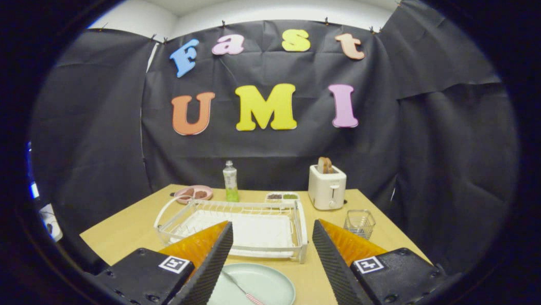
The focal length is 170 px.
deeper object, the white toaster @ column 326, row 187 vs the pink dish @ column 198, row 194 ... the pink dish
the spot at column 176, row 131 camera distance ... 37.1 inches
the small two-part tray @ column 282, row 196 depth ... 31.1 inches
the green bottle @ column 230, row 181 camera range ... 28.0 inches
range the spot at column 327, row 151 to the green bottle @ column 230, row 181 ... 22.8 inches
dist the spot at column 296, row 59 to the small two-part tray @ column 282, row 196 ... 37.5 inches
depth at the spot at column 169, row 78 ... 36.1 inches
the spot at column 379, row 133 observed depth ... 35.4 inches
